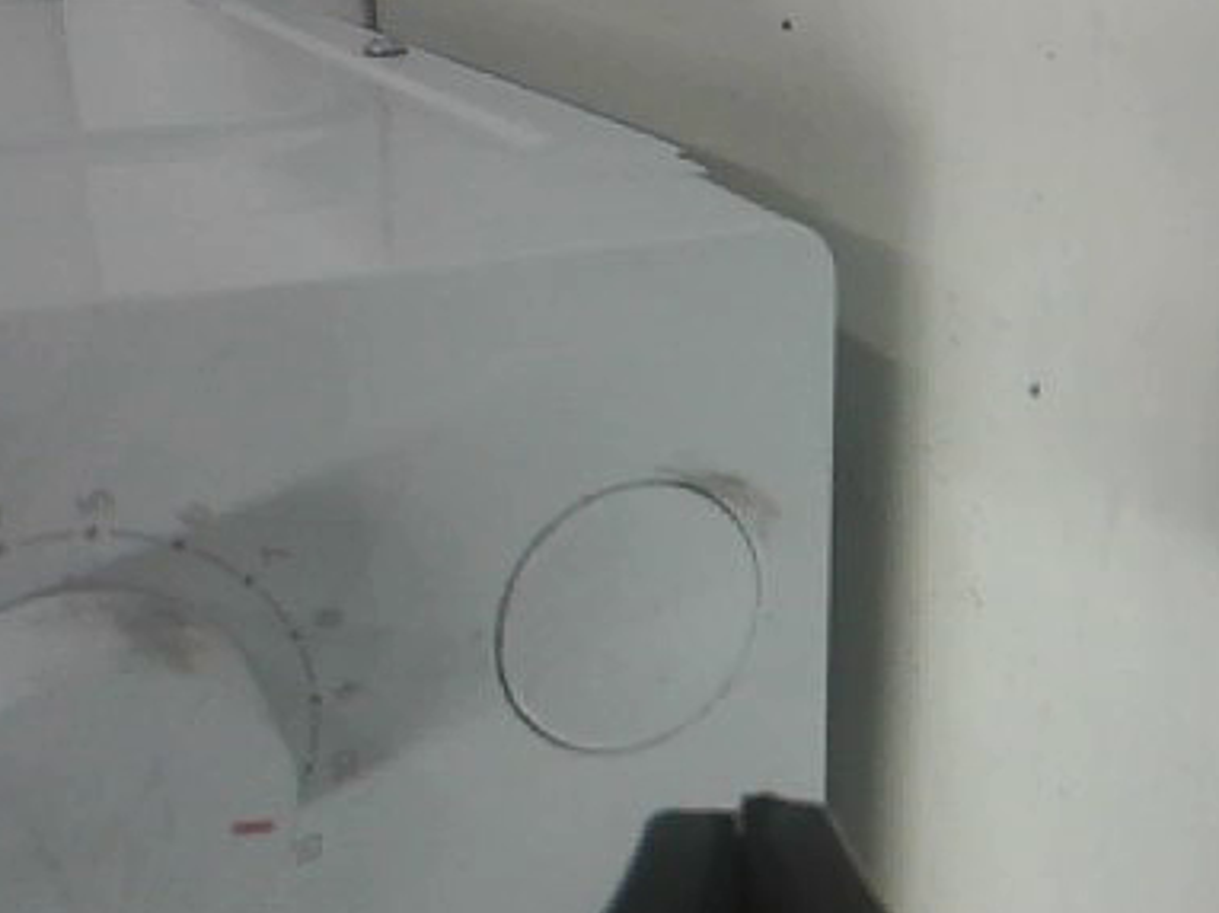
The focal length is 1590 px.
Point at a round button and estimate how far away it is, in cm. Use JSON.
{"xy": [627, 620], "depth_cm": 19.1}
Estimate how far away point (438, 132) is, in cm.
23.5
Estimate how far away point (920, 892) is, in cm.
23.3
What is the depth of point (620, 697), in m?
0.195
